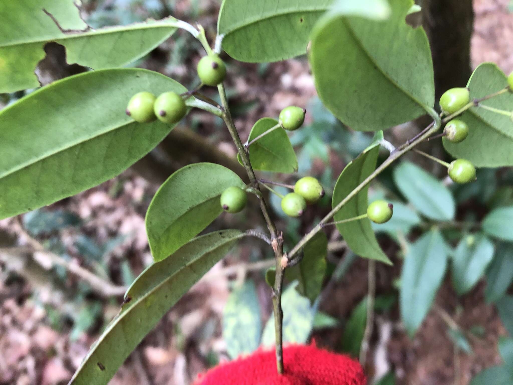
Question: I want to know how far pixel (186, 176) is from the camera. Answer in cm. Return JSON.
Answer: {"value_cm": 11.5}

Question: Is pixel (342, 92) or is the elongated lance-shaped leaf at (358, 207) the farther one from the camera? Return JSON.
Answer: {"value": "elongated lance-shaped leaf at (358, 207)"}

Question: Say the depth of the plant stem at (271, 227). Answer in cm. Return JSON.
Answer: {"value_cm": 11.8}

